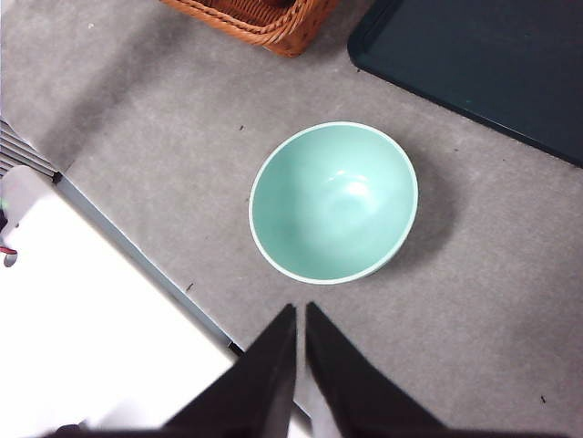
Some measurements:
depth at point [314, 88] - 0.38 meters
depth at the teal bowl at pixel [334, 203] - 0.34 meters
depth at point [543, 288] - 0.27 meters
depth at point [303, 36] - 0.38 meters
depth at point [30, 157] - 0.49 meters
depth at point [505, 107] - 0.32 meters
